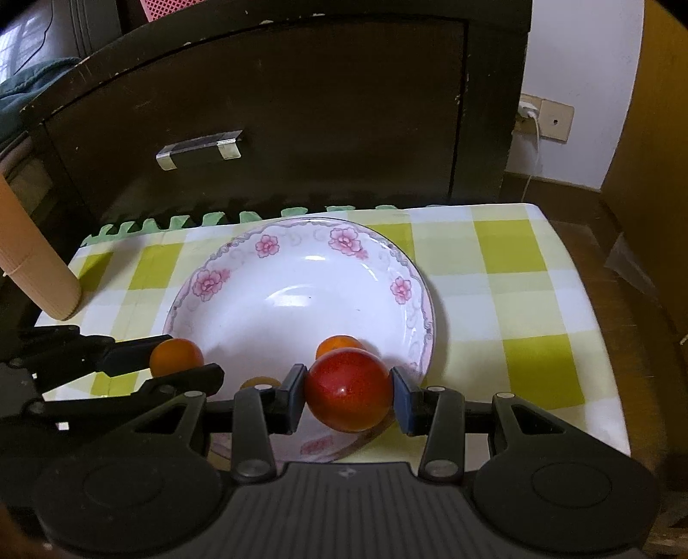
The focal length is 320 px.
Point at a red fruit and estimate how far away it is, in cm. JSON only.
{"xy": [349, 393], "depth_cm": 11.9}
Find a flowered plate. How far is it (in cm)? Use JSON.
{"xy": [297, 282], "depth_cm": 24.2}
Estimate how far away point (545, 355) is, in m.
0.190
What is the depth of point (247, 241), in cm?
24.4
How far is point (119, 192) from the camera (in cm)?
29.7
